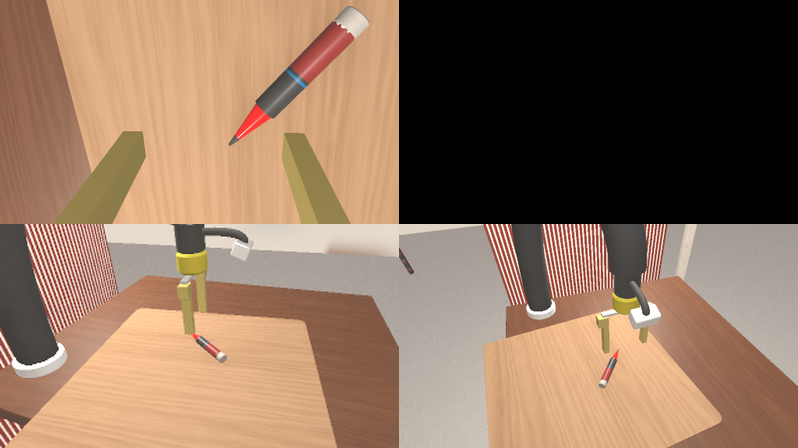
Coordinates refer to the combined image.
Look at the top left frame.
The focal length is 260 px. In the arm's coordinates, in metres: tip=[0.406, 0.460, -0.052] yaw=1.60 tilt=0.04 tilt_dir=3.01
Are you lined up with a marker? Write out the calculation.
Marker: at (305, 68)
Going straight down, the gripper lands at: (215, 122)
Offset right in the image: about 0.057 m
Offset up in the image: about 0.045 m
Image right, in the arm's axes = (cos(yaw), sin(yaw)) = (cos(1.60), sin(1.60)) = (-0.029, 1.000)
Image up, in the arm's axes = (-sin(yaw), cos(yaw)) = (-1.000, -0.029)
Move = offset right * image right + offset up * image up = 0.057 * (-0.029, 1.000) + 0.045 * (-1.000, -0.029) = (-0.047, 0.056) m
New position = tip + move = (0.406, 0.460) + (-0.047, 0.056) = (0.359, 0.516) m
Distance to move = sqrt((-0.047)^2 + 0.056^2) = 0.073 m
Lined up (within 0.02 m)? 0.073 >= 0.02, so no
